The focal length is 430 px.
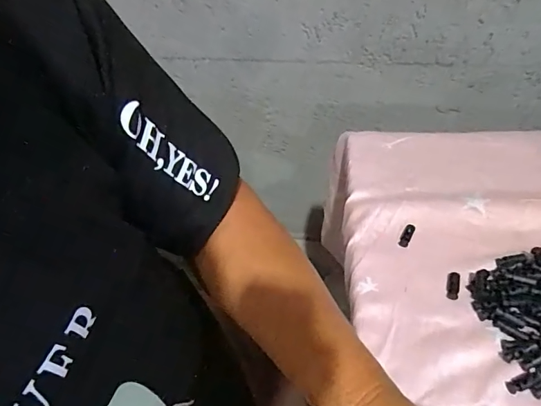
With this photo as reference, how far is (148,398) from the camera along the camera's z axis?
22.2cm

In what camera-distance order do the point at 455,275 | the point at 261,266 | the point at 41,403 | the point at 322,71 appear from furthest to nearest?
the point at 322,71 → the point at 455,275 → the point at 261,266 → the point at 41,403

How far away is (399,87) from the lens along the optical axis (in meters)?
0.789

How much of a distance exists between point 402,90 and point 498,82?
160 mm

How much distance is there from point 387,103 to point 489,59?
0.592 ft

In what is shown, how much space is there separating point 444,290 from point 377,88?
511mm

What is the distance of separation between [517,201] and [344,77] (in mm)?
430

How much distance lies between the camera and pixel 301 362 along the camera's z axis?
242 mm

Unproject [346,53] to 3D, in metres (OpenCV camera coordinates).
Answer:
(0.133, -0.258, 0.746)

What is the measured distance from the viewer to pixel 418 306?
366 mm

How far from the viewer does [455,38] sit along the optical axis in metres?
0.709

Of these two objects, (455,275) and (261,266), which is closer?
(261,266)

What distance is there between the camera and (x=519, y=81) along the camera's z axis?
2.440 feet

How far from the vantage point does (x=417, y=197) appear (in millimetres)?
451

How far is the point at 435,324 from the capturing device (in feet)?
1.163

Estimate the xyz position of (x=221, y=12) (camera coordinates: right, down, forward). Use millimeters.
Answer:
(-83, -319, 726)

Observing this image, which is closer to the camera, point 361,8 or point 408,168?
point 408,168

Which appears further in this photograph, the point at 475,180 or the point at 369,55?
the point at 369,55

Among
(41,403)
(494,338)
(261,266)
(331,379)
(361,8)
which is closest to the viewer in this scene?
(41,403)

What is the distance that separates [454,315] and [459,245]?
3.12 inches

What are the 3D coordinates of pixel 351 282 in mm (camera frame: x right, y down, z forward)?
(75, 73, 390)

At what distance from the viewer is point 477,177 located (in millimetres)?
470

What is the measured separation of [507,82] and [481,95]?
44 mm
